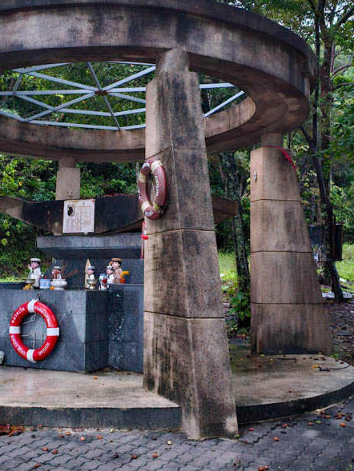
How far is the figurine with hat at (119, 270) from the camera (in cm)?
884.4
